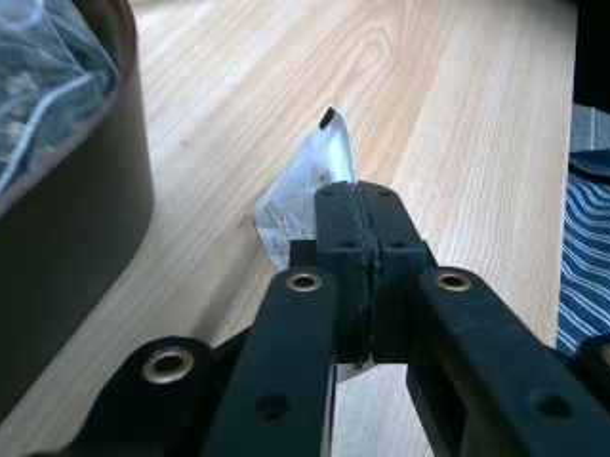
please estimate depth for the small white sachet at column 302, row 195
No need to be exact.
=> I'd estimate 136 millimetres.
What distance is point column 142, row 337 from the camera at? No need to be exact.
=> It's 122 millimetres away.
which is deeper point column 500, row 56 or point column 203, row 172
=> Point column 500, row 56 is farther.
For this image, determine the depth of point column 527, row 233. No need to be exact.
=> Around 177 millimetres.
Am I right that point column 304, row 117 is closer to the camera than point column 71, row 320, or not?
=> No
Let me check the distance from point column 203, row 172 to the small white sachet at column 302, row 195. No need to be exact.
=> Just about 42 millimetres.
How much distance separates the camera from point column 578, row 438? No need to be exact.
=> Looks like 45 millimetres.
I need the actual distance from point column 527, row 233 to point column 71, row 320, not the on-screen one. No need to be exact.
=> About 174 millimetres, straight-line.
